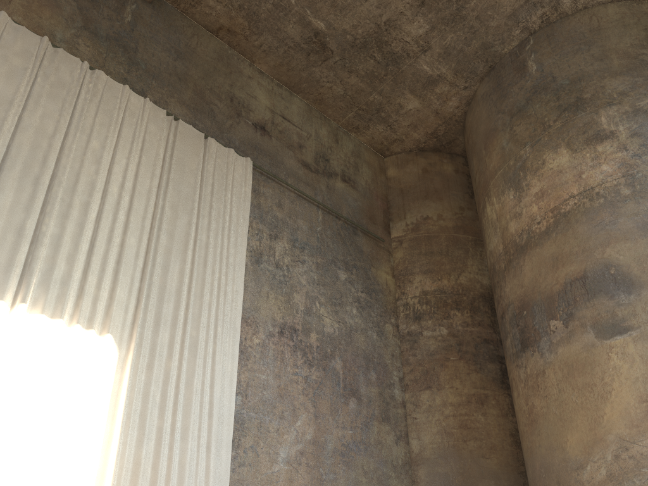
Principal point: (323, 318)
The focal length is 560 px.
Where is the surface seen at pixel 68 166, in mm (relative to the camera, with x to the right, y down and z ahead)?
(-3406, -2015, 7399)

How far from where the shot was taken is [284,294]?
9615 millimetres

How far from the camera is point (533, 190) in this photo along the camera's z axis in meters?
9.84

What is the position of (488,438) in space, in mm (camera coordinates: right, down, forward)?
(3020, 2219, 10226)

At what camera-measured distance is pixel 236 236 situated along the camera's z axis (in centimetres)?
913

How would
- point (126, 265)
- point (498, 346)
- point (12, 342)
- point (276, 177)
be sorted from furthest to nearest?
point (498, 346) > point (276, 177) > point (126, 265) > point (12, 342)

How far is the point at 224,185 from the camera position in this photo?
9.45 meters

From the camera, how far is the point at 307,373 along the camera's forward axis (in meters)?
9.27

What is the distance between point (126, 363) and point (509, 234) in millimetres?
7051

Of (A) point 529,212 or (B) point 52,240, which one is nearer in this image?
(B) point 52,240

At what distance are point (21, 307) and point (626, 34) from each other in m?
10.9

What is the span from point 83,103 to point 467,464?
8539 mm

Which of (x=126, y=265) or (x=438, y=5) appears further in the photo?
(x=438, y=5)

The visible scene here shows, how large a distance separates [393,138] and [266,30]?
3951 millimetres

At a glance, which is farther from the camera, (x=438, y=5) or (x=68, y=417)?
(x=438, y=5)

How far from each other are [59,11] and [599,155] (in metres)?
8.88

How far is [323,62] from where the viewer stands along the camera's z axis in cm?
1163

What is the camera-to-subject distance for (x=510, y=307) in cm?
998

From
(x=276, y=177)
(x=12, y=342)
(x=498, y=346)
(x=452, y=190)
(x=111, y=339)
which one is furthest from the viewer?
(x=452, y=190)

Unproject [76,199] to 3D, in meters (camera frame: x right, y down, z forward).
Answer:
(-3.27, -1.58, 7.35)

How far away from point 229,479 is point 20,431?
263 centimetres

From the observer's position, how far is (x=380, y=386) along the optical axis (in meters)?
10.4

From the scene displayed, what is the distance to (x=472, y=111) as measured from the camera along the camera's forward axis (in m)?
12.4
